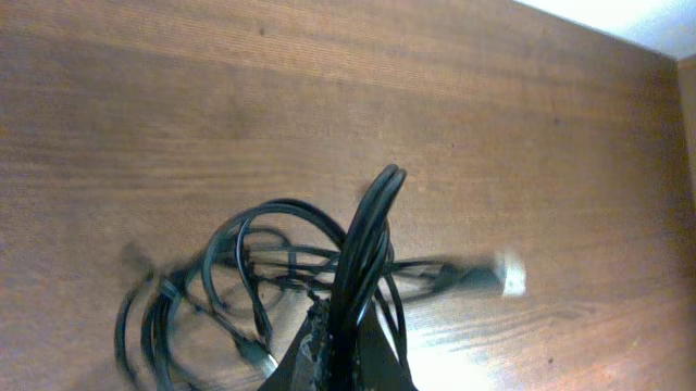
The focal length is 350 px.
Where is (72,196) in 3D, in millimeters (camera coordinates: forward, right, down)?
(225, -178, 0)

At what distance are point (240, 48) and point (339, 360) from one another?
28.0 cm

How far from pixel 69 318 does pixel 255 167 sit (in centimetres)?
15.5

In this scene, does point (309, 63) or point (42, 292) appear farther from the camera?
point (309, 63)

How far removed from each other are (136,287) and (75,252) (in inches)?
1.67

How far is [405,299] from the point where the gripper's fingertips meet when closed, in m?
0.256

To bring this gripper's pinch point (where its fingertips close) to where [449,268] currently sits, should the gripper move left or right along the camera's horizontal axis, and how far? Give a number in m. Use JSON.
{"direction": "right", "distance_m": 0.106}

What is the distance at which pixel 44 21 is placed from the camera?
0.752ft

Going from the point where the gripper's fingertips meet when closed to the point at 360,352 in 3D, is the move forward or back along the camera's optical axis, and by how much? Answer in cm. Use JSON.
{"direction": "back", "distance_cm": 2.8}

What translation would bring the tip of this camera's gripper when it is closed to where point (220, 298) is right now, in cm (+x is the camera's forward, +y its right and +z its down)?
(16.5, -9.4, 4.2)

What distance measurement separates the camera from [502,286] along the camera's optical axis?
40.0 centimetres

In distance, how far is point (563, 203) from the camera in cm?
47.2

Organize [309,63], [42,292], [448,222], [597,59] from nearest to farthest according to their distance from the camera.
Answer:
[42,292], [309,63], [448,222], [597,59]

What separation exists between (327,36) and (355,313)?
30.3 cm

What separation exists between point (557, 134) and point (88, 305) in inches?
21.45

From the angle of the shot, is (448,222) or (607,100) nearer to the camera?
(448,222)

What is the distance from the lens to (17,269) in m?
0.209

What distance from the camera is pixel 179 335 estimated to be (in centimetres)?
24.5

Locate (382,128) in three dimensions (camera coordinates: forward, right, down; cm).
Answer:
(34.6, 3.3, -6.6)

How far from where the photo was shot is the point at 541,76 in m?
0.480

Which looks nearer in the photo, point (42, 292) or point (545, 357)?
point (42, 292)

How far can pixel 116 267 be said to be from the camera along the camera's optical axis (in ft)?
0.762

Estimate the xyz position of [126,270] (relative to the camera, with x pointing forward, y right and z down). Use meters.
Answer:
(0.235, -0.149, 0.050)

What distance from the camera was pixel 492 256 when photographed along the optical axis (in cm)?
39.8

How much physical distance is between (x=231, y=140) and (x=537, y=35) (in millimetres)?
452

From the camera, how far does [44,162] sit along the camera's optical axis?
220 millimetres

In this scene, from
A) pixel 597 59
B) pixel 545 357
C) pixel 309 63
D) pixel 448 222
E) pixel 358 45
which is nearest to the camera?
pixel 309 63
